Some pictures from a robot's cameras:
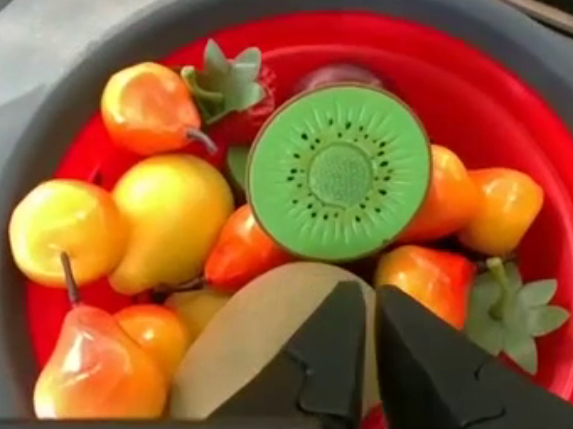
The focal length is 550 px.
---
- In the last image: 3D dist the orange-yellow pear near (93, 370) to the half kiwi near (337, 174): 7.8 centimetres
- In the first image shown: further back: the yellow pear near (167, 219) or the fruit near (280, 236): the yellow pear
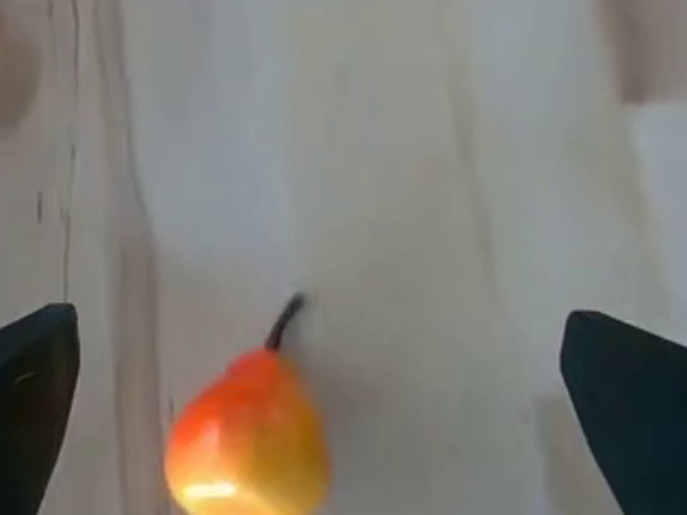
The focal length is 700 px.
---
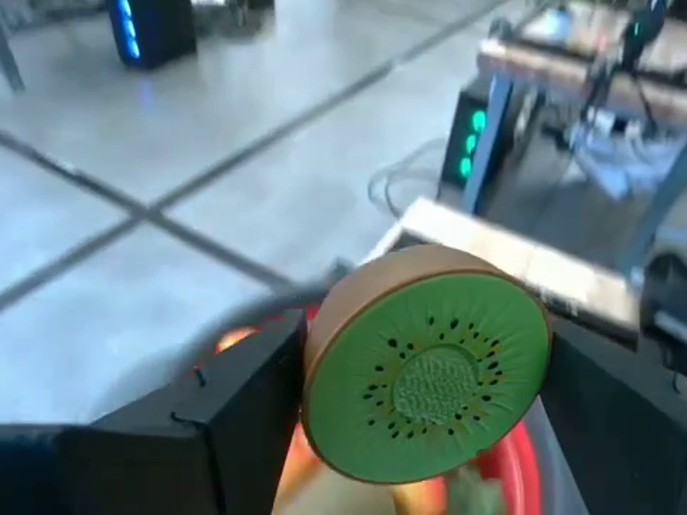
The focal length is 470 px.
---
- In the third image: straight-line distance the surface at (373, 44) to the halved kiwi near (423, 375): 402.4 centimetres
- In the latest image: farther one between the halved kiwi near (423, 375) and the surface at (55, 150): the surface at (55, 150)
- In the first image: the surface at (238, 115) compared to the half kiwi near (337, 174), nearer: the half kiwi near (337, 174)
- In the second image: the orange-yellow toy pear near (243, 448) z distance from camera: 12.8 centimetres
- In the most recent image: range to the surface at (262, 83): 299.9 centimetres
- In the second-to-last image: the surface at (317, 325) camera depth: 16.1 centimetres
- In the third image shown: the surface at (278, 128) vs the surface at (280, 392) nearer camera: the surface at (280, 392)
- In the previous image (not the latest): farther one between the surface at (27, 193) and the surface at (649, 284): the surface at (649, 284)
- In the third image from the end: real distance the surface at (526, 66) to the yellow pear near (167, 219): 13.0 centimetres
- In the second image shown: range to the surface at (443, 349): 16.6 centimetres
